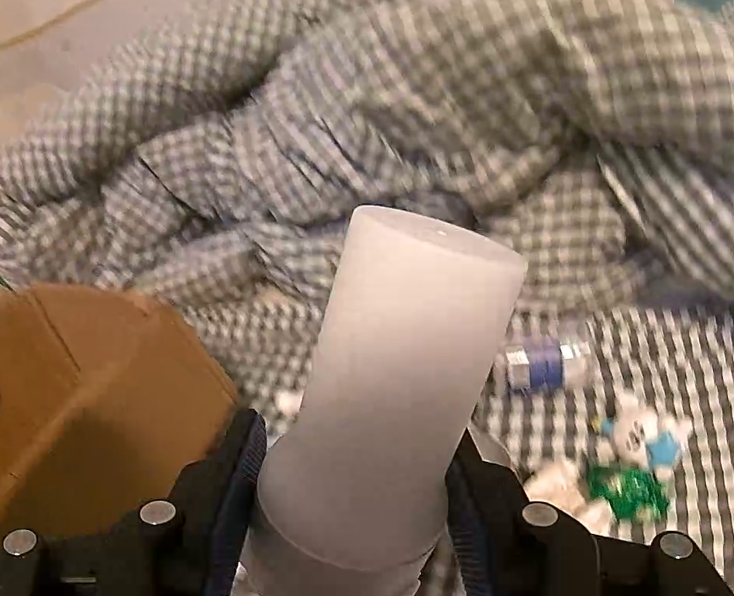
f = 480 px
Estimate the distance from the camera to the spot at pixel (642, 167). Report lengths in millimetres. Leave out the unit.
352
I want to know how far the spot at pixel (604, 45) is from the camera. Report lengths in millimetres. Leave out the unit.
293
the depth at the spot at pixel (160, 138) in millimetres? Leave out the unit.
533
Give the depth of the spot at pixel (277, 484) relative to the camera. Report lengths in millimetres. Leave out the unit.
93
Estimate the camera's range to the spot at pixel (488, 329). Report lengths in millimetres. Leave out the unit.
78
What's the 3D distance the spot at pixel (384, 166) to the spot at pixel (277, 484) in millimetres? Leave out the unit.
401
